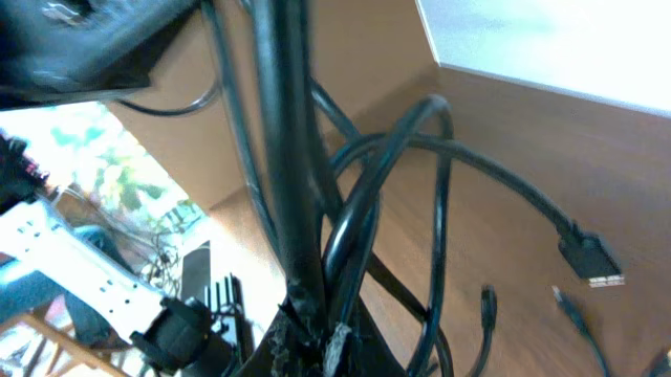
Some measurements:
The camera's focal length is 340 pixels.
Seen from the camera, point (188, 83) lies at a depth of 32 in.
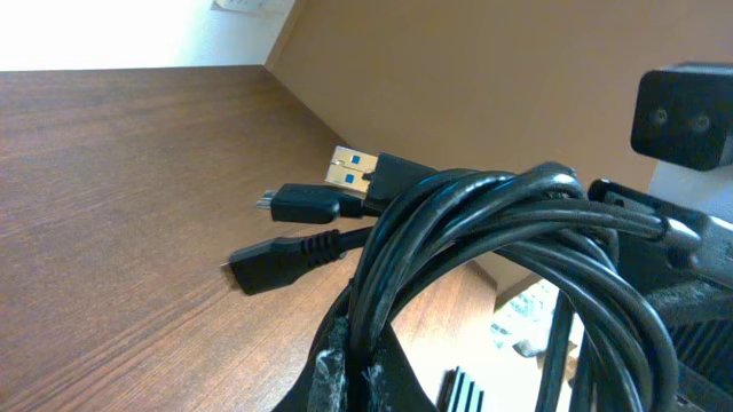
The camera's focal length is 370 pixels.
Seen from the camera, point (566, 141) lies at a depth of 29 in.
